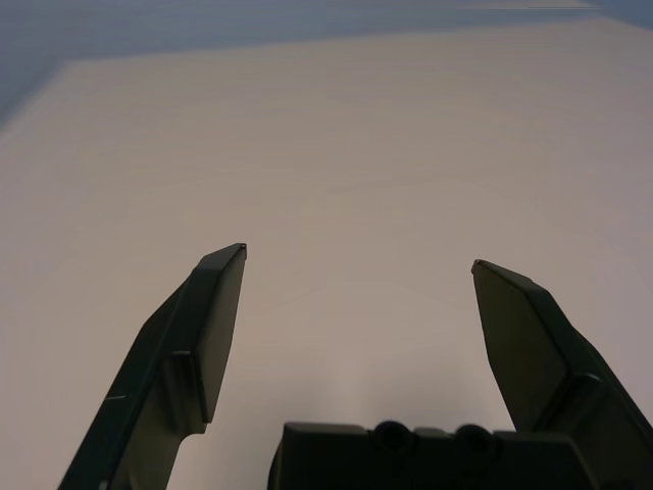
Which is closer to where the photo was taken from, pixel column 463, row 278 or pixel column 499, row 409? -> Pixel column 499, row 409.
the depth at pixel column 484, row 374? -> 214 millimetres.
Give the depth of pixel column 292, row 412 relative to the camera. -> 205 millimetres.
